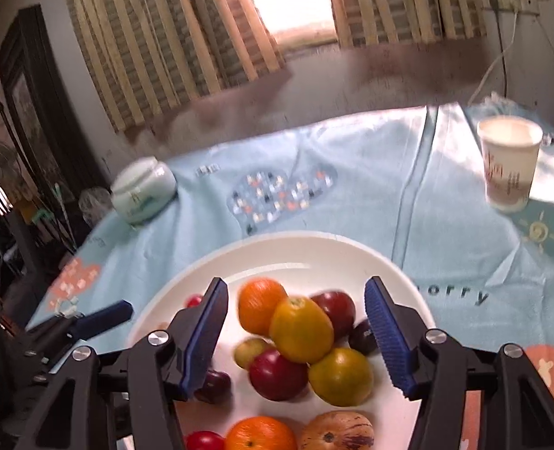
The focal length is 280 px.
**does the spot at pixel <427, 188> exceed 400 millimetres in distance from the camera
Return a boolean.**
False

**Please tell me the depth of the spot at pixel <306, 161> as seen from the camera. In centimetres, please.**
It's roughly 42.1 centimetres from the lens.

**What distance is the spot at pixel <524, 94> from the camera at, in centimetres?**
Looks like 61.7 centimetres.

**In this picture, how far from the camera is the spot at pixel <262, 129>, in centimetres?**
The camera is 106.2 centimetres from the spot at pixel <262, 129>.

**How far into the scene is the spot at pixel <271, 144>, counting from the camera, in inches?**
20.7 inches.

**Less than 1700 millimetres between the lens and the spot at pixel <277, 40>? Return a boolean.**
True

